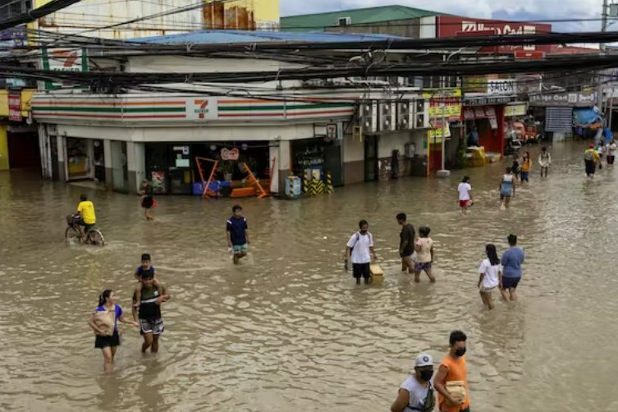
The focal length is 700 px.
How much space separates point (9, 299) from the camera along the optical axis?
13828mm

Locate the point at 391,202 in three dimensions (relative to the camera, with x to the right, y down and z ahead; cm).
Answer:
(296, -14, 2541)

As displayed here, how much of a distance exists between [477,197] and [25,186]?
755 inches

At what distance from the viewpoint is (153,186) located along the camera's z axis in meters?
27.1

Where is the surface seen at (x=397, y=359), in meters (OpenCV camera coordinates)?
(1.34, 2.32, 10.74)

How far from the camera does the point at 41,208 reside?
24588 mm

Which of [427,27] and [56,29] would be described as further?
[427,27]

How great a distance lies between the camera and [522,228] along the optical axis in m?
20.8

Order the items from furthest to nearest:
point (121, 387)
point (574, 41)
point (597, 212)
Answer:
1. point (597, 212)
2. point (121, 387)
3. point (574, 41)

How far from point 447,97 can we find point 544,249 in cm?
1628

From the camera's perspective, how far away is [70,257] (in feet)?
56.9

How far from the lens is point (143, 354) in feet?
35.5

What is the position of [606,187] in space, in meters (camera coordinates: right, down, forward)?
(11.81, -0.74, 28.69)

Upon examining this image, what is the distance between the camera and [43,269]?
1614cm

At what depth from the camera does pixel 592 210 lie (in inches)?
926

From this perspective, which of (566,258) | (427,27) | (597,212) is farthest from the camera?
(427,27)

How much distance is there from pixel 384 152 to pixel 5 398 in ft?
77.0

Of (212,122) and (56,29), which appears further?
(56,29)

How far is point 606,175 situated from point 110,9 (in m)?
26.0

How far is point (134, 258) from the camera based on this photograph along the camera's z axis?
56.5 feet

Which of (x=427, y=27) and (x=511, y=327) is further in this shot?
(x=427, y=27)

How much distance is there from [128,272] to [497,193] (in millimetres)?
16566

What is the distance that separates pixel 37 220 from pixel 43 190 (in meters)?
7.02
